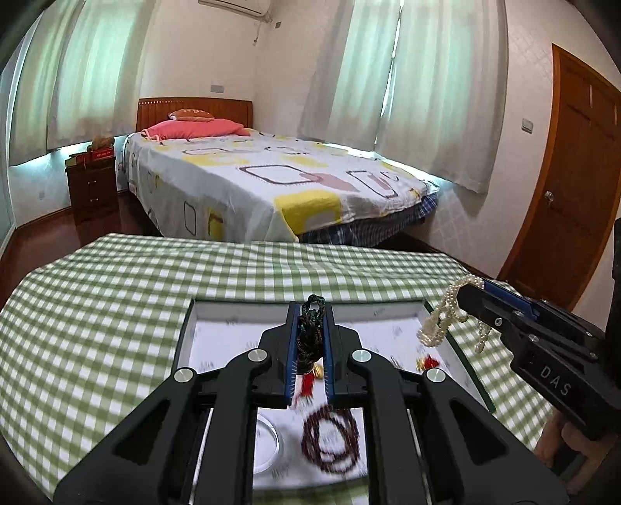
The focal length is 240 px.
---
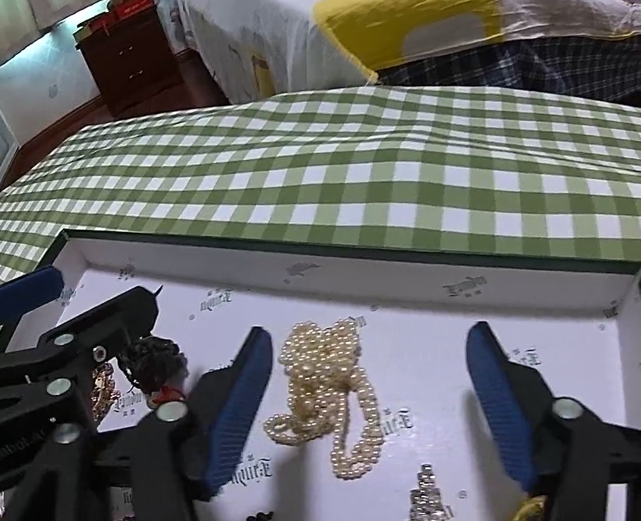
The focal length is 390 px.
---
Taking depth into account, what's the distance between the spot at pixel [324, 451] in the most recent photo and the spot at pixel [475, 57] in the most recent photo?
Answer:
Roughly 42.1 cm.
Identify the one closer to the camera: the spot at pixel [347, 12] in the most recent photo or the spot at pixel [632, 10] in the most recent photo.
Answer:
The spot at pixel [347, 12] in the most recent photo is in front.
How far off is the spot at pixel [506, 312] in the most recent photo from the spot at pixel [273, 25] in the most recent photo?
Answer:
It's about 41.6 cm.
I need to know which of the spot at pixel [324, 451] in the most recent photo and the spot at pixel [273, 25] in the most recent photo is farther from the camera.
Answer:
The more distant is the spot at pixel [273, 25] in the most recent photo.
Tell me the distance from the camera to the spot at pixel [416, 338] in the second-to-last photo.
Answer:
30.6 cm.
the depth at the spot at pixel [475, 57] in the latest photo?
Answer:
About 37.1 cm.
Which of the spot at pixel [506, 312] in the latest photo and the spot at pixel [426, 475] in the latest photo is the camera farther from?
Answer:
The spot at pixel [506, 312] in the latest photo is deeper.
